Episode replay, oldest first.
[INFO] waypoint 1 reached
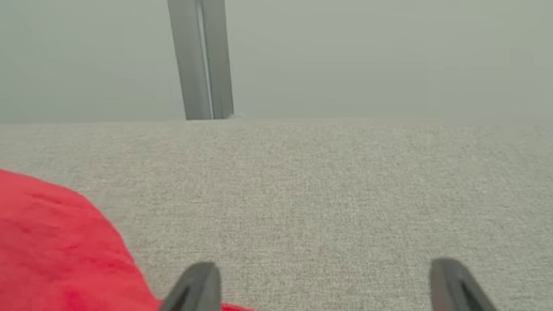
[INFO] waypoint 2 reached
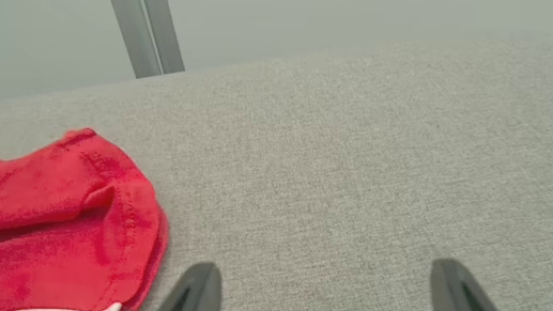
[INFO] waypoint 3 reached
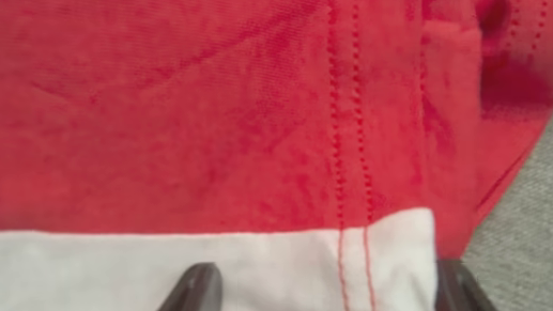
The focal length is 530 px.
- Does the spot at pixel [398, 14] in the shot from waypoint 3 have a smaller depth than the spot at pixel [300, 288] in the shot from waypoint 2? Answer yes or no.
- yes
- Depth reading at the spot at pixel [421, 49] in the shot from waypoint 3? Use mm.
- 111 mm
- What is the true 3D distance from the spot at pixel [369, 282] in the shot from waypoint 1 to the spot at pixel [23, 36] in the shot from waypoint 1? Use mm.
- 674 mm
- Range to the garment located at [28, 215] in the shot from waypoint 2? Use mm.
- 258 mm
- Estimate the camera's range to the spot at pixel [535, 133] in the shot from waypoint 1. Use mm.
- 446 mm
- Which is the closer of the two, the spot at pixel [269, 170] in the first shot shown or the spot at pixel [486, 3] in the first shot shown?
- the spot at pixel [269, 170] in the first shot shown
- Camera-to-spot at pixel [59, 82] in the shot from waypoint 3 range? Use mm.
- 111 mm
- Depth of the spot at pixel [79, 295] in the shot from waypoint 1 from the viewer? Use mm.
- 183 mm
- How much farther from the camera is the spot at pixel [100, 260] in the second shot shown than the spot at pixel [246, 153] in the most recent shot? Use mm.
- 142 mm
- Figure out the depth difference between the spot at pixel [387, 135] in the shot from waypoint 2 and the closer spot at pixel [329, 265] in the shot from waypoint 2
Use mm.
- 93 mm
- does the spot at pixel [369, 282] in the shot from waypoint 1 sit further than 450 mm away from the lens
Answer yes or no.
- no
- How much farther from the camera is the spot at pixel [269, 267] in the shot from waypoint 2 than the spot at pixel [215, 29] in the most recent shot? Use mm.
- 128 mm
